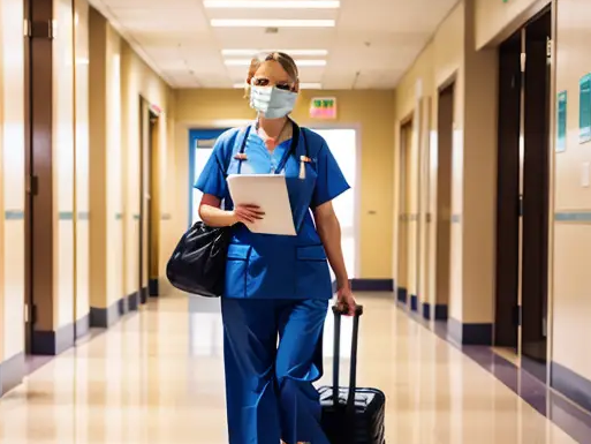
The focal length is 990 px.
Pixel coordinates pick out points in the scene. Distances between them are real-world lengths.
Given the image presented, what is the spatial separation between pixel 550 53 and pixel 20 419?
3570 millimetres

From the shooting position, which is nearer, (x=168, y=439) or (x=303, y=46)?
(x=168, y=439)

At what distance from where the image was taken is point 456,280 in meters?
8.38

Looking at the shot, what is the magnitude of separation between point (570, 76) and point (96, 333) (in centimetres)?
486

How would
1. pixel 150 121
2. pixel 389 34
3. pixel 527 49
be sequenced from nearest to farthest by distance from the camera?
pixel 527 49 → pixel 389 34 → pixel 150 121

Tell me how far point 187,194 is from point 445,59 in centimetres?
684

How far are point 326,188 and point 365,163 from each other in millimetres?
11847

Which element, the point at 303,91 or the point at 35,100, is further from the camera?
the point at 303,91

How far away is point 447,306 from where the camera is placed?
32.3 ft

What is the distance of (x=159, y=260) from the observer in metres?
14.2

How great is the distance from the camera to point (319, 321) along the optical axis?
9.83 feet

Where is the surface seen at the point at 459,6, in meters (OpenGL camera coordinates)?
(1.42, 1.87, -8.60)

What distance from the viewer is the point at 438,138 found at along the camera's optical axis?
9.72 meters

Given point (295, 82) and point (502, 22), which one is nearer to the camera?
point (295, 82)

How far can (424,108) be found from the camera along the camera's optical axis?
11090 millimetres

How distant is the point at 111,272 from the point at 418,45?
420cm

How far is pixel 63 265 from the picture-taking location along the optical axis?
7.56 meters

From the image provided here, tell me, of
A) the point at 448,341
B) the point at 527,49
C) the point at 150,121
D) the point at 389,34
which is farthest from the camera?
the point at 150,121

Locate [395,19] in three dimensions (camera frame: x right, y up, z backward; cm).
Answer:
(95, 193, -946)

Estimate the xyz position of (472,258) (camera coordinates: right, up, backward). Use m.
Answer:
(1.45, -0.30, -8.06)

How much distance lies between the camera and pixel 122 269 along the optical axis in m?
10.3

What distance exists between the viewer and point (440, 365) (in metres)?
6.75

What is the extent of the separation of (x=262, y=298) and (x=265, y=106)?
0.57m
